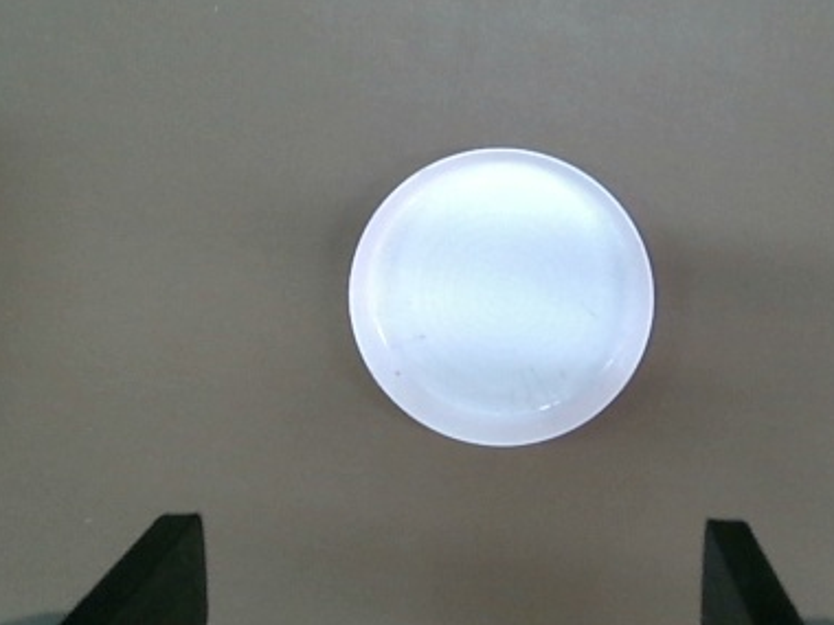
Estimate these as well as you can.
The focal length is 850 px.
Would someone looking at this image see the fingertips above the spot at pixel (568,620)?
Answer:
Yes.
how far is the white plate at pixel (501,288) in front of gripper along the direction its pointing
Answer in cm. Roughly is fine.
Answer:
Around 37 centimetres to go.
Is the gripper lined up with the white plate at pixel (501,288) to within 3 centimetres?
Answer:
Yes.
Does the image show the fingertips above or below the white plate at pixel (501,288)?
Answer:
In the image, the fingertips are below the white plate at pixel (501,288).
